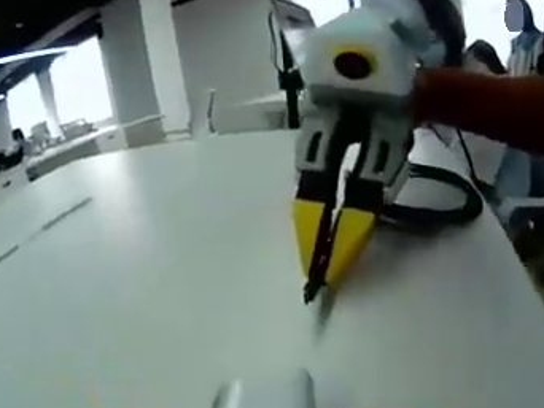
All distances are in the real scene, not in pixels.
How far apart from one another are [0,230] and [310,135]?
57.6 centimetres

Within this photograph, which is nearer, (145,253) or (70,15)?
(145,253)

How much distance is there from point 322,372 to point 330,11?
487.1 centimetres

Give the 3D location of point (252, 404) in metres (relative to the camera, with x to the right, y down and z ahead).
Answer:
(-0.006, 0.063, 0.093)

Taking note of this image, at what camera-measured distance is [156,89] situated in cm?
397.8

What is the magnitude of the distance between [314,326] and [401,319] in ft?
0.165

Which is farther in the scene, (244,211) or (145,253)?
(244,211)

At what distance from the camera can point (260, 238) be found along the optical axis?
0.942 ft

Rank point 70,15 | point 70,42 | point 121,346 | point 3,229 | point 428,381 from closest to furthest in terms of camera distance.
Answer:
1. point 428,381
2. point 121,346
3. point 3,229
4. point 70,15
5. point 70,42

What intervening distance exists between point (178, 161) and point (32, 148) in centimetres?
318.6

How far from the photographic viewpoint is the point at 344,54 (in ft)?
0.638

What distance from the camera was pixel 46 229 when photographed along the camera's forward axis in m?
0.417

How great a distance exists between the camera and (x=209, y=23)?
15.091 ft

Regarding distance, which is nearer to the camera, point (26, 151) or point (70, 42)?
point (26, 151)

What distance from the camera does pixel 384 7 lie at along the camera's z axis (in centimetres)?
18.9

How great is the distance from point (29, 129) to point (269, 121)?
553.0 cm

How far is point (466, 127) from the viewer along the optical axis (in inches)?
11.46

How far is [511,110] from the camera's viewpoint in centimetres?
26.2

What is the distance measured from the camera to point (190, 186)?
0.471 meters

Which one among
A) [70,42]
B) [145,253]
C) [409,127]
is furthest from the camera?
[70,42]

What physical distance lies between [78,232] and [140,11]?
435.2cm

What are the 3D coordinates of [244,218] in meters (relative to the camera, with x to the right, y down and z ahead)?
(-0.027, 0.014, 0.333)

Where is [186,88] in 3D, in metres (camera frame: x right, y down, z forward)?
(-1.312, -1.878, 5.012)
